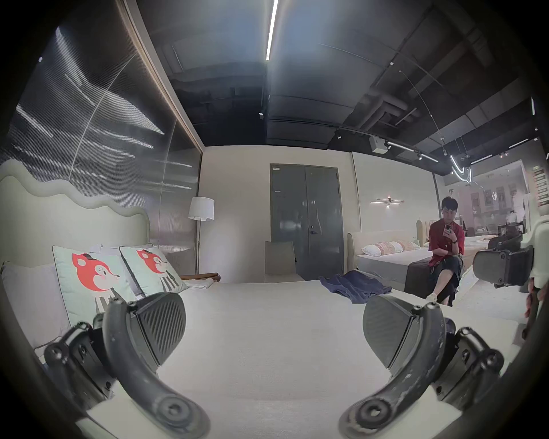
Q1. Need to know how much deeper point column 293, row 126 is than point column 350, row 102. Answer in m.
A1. Depth difference is 0.75m.

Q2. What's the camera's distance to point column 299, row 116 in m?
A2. Looks like 2.26m.

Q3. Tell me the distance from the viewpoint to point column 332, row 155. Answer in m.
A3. It's roughly 3.26m from the lens.

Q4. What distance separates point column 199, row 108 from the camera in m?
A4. Roughly 2.79m.

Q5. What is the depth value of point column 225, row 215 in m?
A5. 2.84m, roughly.

